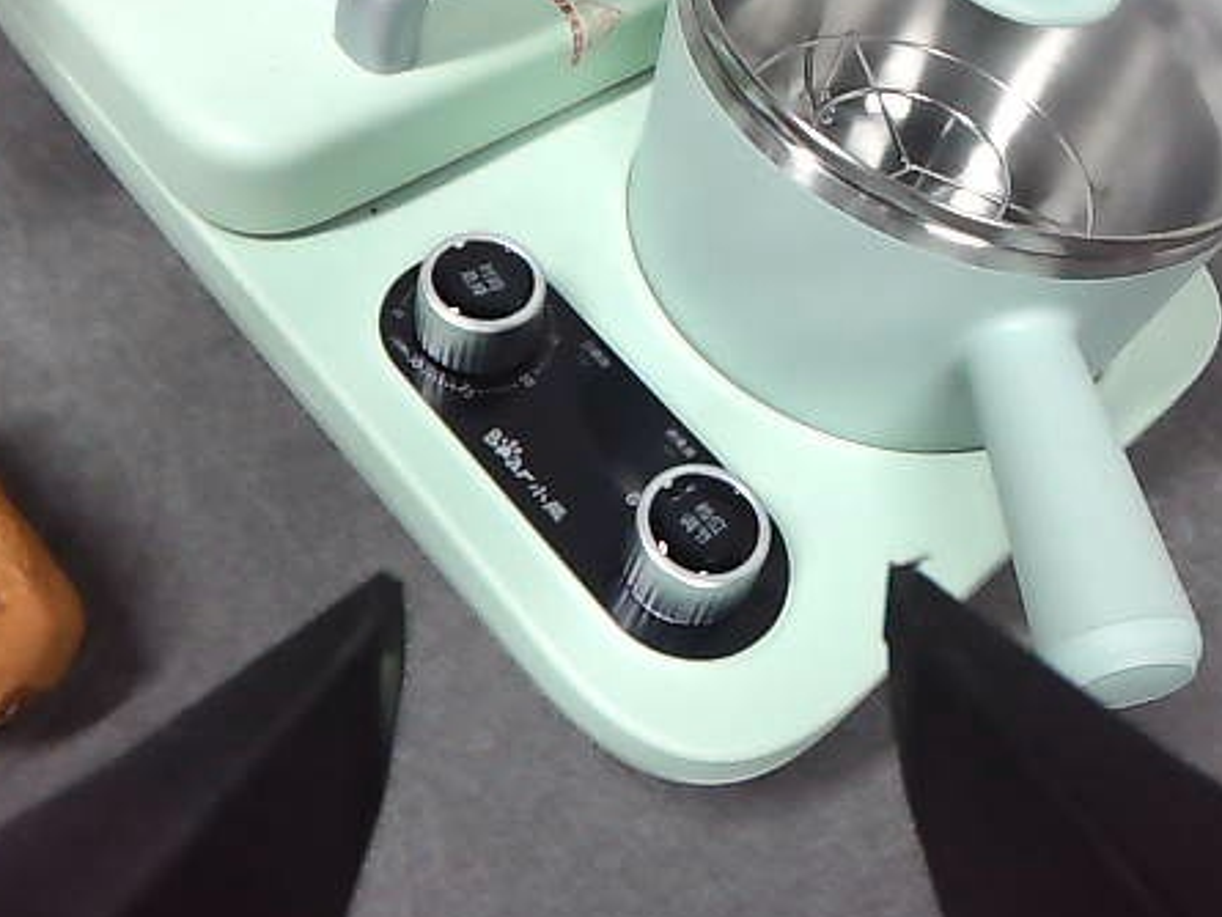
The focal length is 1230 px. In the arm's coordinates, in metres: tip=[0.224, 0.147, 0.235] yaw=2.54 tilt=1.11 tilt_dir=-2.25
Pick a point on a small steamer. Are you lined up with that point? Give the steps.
Small steamer: pixel (844, 281)
Where the gripper would land if it went straight down: below the image
Error right in the image ≈ 0.061 m
Error up in the image ≈ 0.140 m
Image right, in the arm's axes = (cos(yaw), sin(yaw)) = (cos(2.54), sin(2.54)) = (-0.824, 0.566)
Image up, in the arm's axes = (-sin(yaw), cos(yaw)) = (-0.566, -0.824)
Move = error right · image right + error up · image up = 0.061 · (-0.824, 0.566) + 0.140 · (-0.566, -0.824) = (-0.130, -0.081) m
Target = tip + move = (0.224, 0.147) + (-0.130, -0.081) = (0.094, 0.066) m
Distance to move = √((-0.130)² + (-0.081)²) = 0.153 m
Lined up (within 0.02 m)? 0.153 ≥ 0.02, so no
